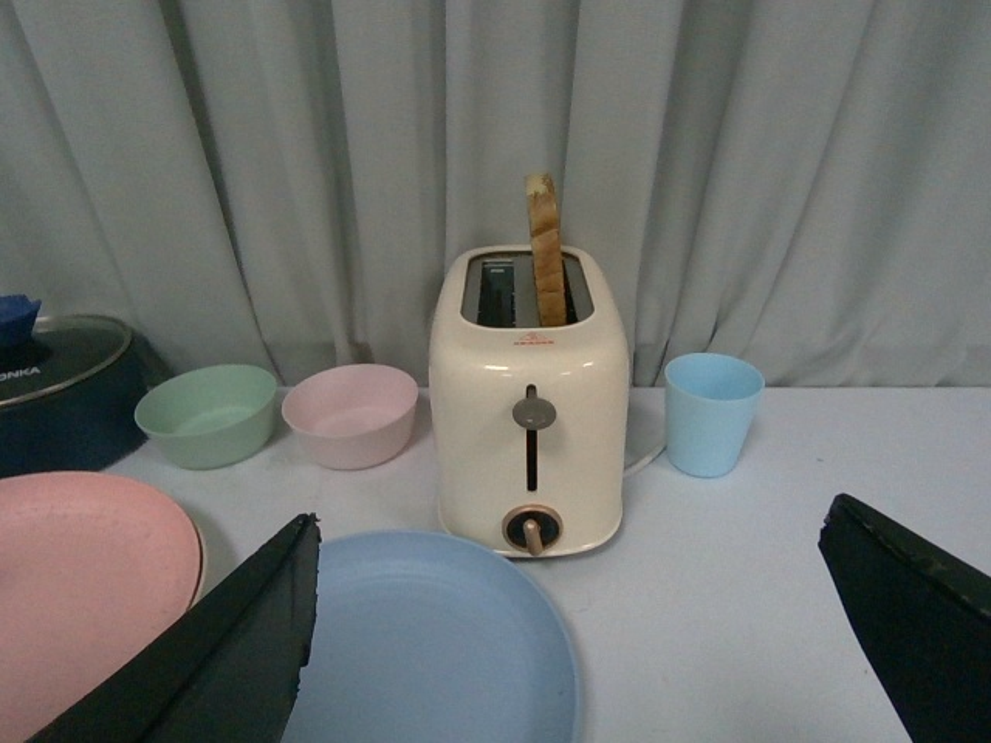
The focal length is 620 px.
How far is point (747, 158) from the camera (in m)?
0.478
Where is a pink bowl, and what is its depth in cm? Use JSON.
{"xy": [349, 414], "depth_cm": 59.3}
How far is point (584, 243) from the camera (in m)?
0.522
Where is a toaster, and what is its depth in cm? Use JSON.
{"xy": [528, 398], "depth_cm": 35.4}
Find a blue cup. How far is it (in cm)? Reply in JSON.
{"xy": [697, 449], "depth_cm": 49.2}
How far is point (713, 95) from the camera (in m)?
0.476
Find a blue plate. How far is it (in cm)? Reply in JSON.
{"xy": [442, 646], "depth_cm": 37.2}
